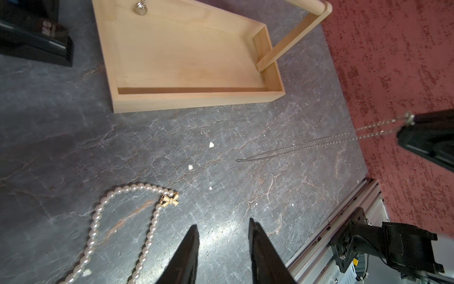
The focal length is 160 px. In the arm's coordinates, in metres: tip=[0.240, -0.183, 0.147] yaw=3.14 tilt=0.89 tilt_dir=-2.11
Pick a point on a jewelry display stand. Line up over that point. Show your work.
Jewelry display stand: at (189, 54)
Where the gripper would land: (168, 208)
Offset right in the image ~ 0.014 m
Offset up in the image ~ 0.224 m
Image right, in the arm's axes = (cos(yaw), sin(yaw)) = (cos(3.14), sin(3.14)) = (-1.000, 0.002)
Image up, in the arm's axes = (-sin(yaw), cos(yaw)) = (-0.002, -1.000)
Move = offset right * image right + offset up * image up = 0.014 * (-1.000, 0.002) + 0.224 * (-0.002, -1.000) = (-0.014, -0.224) m
Target = tip + move = (0.240, -0.183) + (-0.014, -0.224) = (0.226, -0.407) m
Length of the move = sqrt((-0.014)**2 + (-0.224)**2) = 0.224 m
Lined up before moving (within 0.02 m)? 0.224 >= 0.02, so no
